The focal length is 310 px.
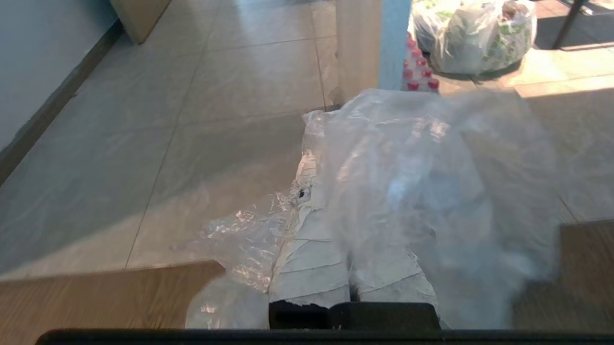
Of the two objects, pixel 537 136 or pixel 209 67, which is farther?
pixel 209 67

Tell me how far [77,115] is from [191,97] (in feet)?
1.721

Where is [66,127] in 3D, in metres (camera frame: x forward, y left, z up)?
(1.336, 1.043, 0.208)

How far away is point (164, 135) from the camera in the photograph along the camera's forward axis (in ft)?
4.013

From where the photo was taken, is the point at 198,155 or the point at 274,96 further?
the point at 274,96

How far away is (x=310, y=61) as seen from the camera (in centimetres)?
148.1

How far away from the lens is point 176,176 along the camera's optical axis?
106.7 cm

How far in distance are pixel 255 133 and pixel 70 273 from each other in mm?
707

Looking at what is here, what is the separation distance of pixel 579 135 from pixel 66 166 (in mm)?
1820

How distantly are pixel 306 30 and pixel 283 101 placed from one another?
0.662 metres

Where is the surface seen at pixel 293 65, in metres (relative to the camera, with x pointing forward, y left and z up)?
(1.472, 0.065, 0.522)

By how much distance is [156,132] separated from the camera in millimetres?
1243

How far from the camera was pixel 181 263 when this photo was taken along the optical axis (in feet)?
2.778

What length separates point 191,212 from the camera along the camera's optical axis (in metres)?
0.958

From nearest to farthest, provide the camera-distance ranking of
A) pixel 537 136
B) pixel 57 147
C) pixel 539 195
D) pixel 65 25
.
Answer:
pixel 539 195, pixel 537 136, pixel 57 147, pixel 65 25

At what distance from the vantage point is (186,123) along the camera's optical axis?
4.135ft

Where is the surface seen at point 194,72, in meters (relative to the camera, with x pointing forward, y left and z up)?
(1.539, 0.560, 0.516)

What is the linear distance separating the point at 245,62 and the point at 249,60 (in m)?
0.025

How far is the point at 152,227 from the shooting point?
0.938 meters

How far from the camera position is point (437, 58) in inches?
51.51

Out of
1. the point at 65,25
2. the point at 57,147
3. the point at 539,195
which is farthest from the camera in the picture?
the point at 65,25

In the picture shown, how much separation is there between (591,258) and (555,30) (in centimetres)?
127.6

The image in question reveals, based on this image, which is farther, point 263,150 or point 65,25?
point 65,25
